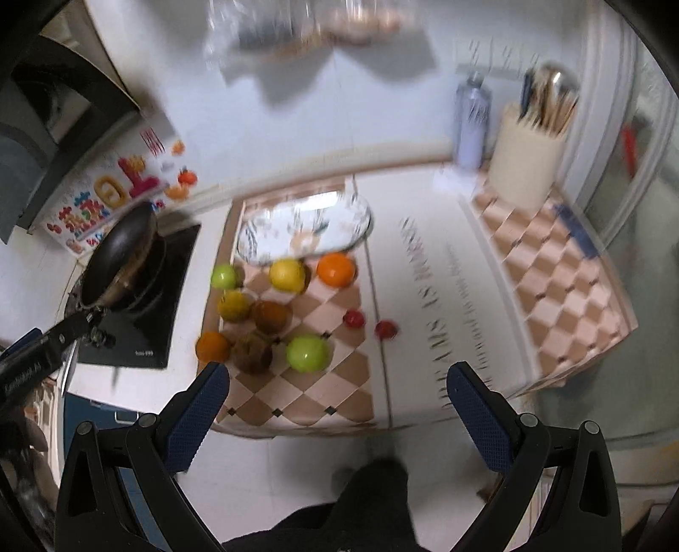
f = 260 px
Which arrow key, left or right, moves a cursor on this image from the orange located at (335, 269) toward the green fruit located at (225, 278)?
Left.
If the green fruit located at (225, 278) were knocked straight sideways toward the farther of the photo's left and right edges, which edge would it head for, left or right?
Right.
